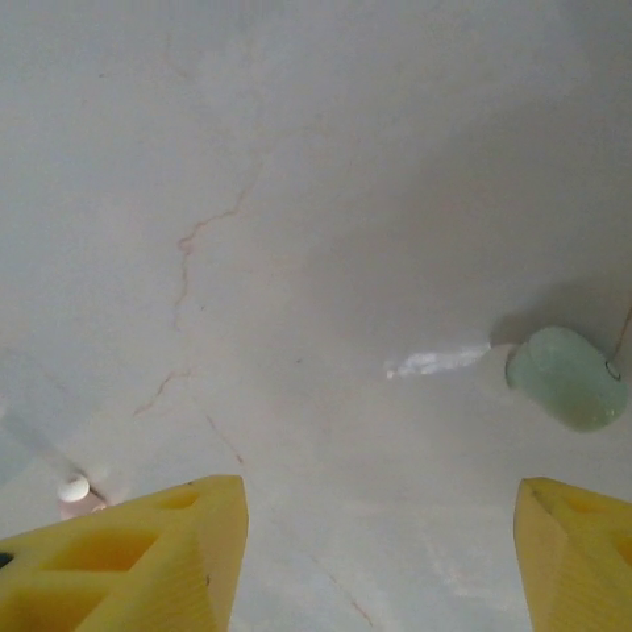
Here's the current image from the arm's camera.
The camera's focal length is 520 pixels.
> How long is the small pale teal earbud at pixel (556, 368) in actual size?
2 cm
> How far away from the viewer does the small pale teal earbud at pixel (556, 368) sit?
10 cm
